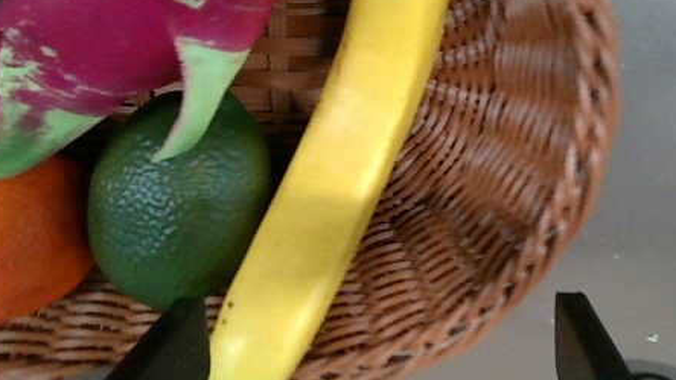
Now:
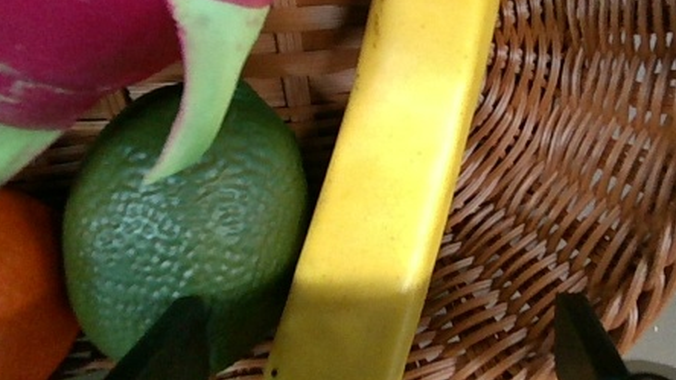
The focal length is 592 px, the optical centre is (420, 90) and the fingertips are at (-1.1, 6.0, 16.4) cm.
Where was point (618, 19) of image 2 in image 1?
[525, 76]
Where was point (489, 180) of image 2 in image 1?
[423, 185]
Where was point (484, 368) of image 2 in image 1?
[391, 325]
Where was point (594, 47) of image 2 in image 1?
[509, 94]
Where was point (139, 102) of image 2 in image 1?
[158, 99]
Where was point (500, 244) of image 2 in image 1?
[422, 235]
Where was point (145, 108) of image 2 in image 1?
[158, 107]
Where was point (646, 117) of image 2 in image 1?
[534, 153]
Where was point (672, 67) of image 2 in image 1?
[553, 118]
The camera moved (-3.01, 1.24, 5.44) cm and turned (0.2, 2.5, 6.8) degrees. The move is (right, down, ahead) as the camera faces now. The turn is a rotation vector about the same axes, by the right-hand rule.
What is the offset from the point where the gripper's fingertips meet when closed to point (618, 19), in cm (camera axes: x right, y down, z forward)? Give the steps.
In image 1: (525, 76)
Lens distortion: small
With the camera's turn undone = (525, 76) rotated by (-0.2, -2.5, -6.8) degrees = (496, 67)
Disparity in x = 496 - 618 = -122 px
Pixels from centre = 496 - 420 = 76 px
Depth = (focal length * move right - pixels from centre * move ahead) / disparity = (592 * (-3.01) - 76 * 5.44) / (-122) = (-1781.92 - 413.44) / (-122) = -2195.36 / (-122) = 18.0 cm
Right of the camera = (x - centre x) * depth / focal length = (618 - 420) * 18.0 / 592 = 6.0 cm
Down from the camera = (y - centre y) * depth / focal length = (19 - 90) * 18.0 / 592 = -2.2 cm
Offset = (right, down, depth) - fingertips = (6.0, -2.2, 18.0) - (-1.1, 6.0, 16.4) = (7.1, -8.2, 1.6) cm
Between the fingers? no
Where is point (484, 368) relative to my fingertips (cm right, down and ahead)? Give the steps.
In image 1: (391, 325)
Lens distortion: small
With the camera's turn undone = (391, 325) rotated by (-0.2, -2.5, -6.8) degrees = (393, 331)
Disparity in x = 393 - 484 = -91 px
Pixels from centre = 393 - 420 = -27 px
Depth = (focal length * move right - pixels from centre * move ahead) / disparity = (592 * (-3.01) - (-27) * 5.44) / (-91) = (-1781.92 - (-146.88)) / (-91) = -1635.04 / (-91) = 18.0 cm
Right of the camera = (x - centre x) * depth / focal length = (484 - 420) * 18.0 / 592 = 1.9 cm
Down from the camera = (y - centre y) * depth / focal length = (368 - 90) * 18.0 / 592 = 8.5 cm
Offset = (right, down, depth) - fingertips = (1.9, 8.5, 18.0) - (-1.1, 6.0, 16.4) = (3.0, 2.5, 1.6) cm
Between the fingers? no
